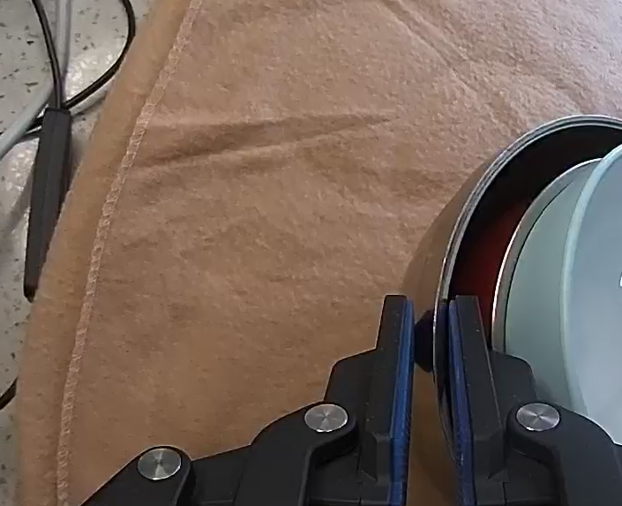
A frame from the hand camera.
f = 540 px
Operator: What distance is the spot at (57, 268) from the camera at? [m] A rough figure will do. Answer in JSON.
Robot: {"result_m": 0.16}
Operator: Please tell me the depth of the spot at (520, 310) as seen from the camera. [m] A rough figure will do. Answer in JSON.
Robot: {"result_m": 0.11}
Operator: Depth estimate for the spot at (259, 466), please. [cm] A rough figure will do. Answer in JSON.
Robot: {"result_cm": 8}
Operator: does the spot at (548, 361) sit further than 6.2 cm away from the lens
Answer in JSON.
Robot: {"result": true}
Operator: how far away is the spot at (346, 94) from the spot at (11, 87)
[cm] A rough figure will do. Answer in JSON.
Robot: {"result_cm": 14}
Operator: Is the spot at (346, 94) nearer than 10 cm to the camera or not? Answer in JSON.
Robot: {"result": false}
